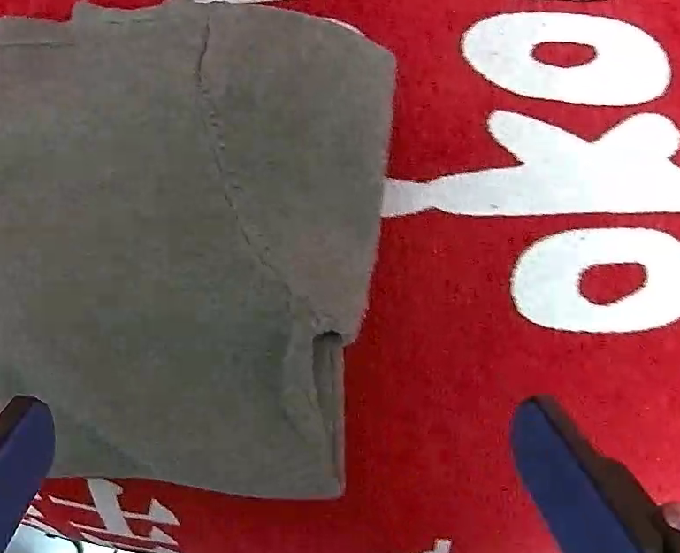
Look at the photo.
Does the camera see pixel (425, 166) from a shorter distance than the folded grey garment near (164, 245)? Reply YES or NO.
NO.

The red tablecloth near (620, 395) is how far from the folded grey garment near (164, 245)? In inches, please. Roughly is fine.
Approximately 11 in.

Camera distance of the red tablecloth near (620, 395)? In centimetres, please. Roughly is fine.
Approximately 29 cm.

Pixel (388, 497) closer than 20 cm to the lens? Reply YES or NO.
NO.

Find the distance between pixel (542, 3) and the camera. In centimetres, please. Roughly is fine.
Approximately 31 cm.

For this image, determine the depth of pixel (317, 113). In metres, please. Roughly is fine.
Approximately 0.27 m.

